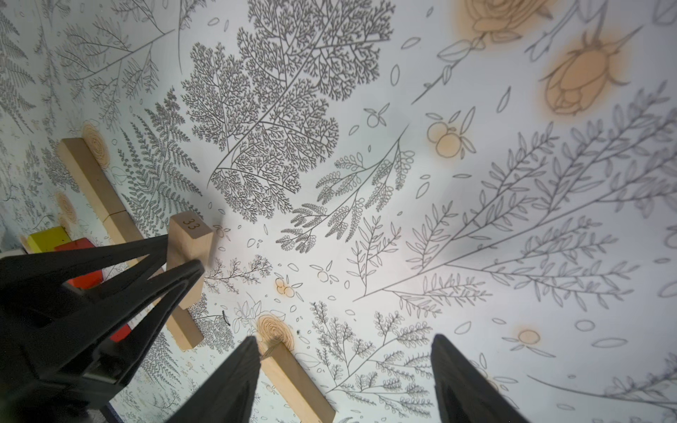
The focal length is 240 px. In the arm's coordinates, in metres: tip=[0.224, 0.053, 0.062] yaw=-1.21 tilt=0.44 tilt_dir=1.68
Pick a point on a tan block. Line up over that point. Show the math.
Tan block: pixel (306, 401)
Where the gripper would land: (381, 272)
Offset right in the picture ≈ -0.052 m
Offset up in the picture ≈ -0.123 m
Picture right, in the arm's axes = (cos(yaw), sin(yaw)) = (cos(-1.21), sin(-1.21)) = (0.353, -0.936)
Picture up, in the arm's axes = (-sin(yaw), cos(yaw)) = (0.936, 0.353)
Move = offset right · picture right + offset up · picture up = -0.052 · (0.353, -0.936) + (-0.123) · (0.936, 0.353) = (-0.133, 0.005) m
Goal = tip + move = (0.224, 0.053) + (-0.133, 0.005) = (0.091, 0.058) m
Distance to move = √((-0.133)² + 0.005²) = 0.133 m
Lined up already (within 0.02 m)? 0.133 ≥ 0.02, so no
